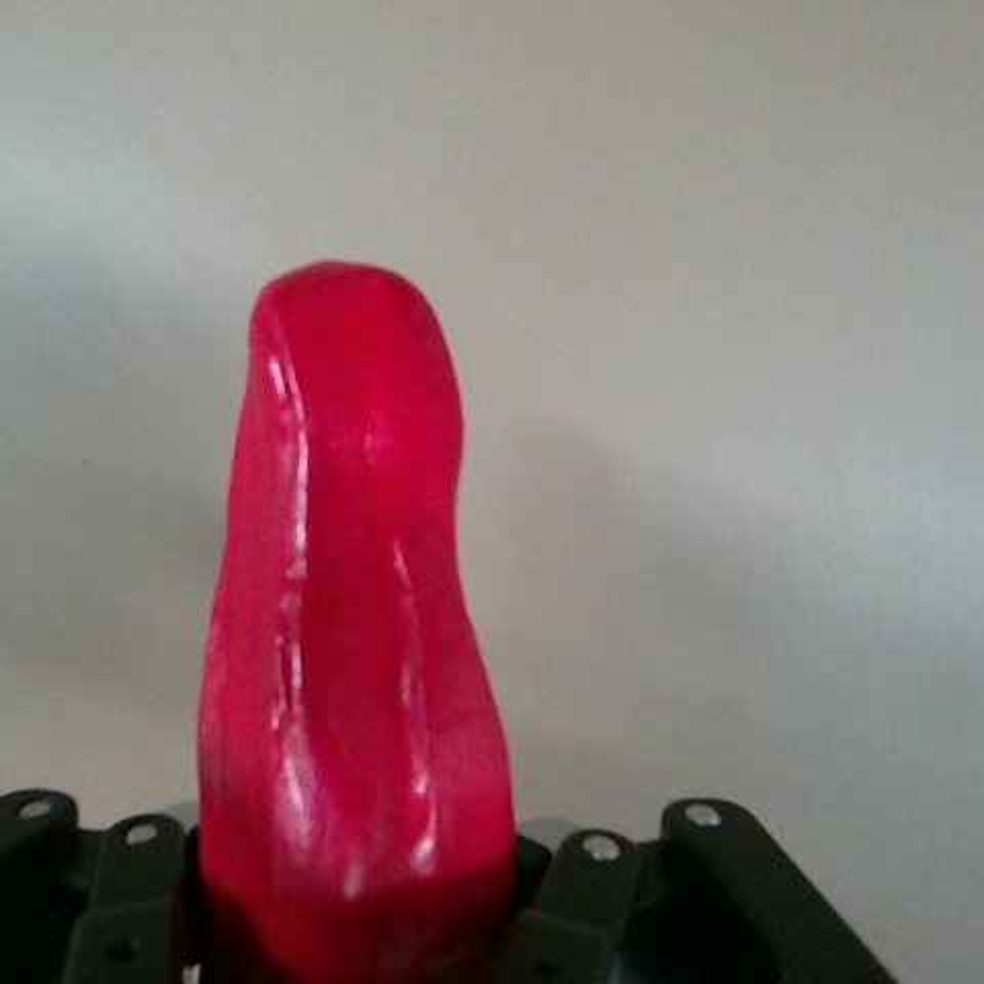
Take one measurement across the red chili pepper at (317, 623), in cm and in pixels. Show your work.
Physical span ≈ 3.7 cm
Endpoints: (212, 623), (468, 623)
Span in pixels = 468 − 212 = 256 px
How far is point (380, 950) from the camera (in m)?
0.101
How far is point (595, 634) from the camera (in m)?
0.253
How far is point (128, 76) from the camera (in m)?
0.246
